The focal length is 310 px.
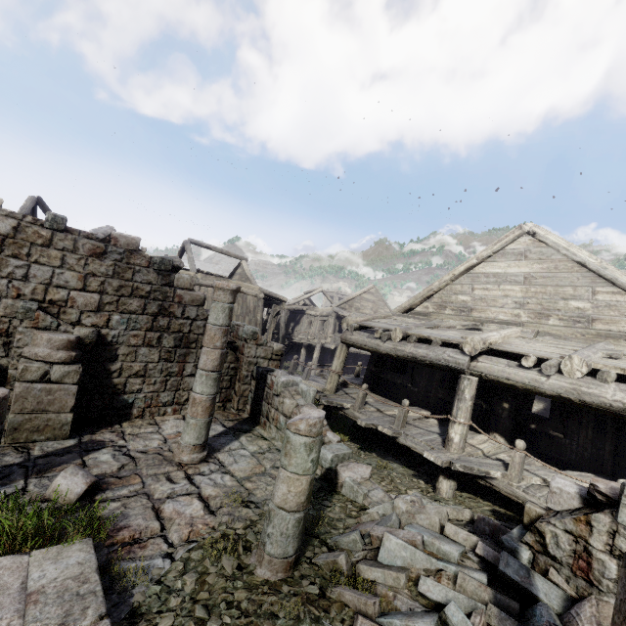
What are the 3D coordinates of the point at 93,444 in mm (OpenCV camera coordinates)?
(-4763, 2854, 6789)

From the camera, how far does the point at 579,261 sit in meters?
7.94

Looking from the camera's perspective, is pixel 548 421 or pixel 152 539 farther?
pixel 548 421

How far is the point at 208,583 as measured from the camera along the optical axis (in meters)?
3.87

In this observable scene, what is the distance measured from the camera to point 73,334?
7074mm

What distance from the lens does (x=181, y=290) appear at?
345 inches

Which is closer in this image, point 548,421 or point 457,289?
point 548,421

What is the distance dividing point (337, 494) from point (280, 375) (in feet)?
12.2

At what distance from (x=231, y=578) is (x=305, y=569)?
0.98 meters

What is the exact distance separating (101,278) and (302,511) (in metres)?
6.99

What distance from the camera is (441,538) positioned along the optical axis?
4.38 meters

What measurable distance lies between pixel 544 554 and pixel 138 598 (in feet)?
16.3

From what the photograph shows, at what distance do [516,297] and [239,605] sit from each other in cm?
944

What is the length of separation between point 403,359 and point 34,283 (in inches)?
358

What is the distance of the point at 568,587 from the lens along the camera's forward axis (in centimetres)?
379

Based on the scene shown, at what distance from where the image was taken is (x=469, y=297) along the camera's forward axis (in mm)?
10172

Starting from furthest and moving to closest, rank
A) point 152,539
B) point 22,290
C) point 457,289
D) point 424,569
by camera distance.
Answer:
1. point 457,289
2. point 22,290
3. point 152,539
4. point 424,569

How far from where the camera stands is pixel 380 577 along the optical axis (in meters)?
3.94

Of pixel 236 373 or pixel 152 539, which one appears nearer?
pixel 152 539

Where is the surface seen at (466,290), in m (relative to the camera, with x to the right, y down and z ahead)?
(5.03, -0.76, 10.29)

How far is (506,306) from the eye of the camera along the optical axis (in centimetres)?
923

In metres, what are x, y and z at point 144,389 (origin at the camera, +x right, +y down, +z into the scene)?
(-4.55, 2.07, 8.45)

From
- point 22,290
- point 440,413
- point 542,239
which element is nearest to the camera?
point 22,290
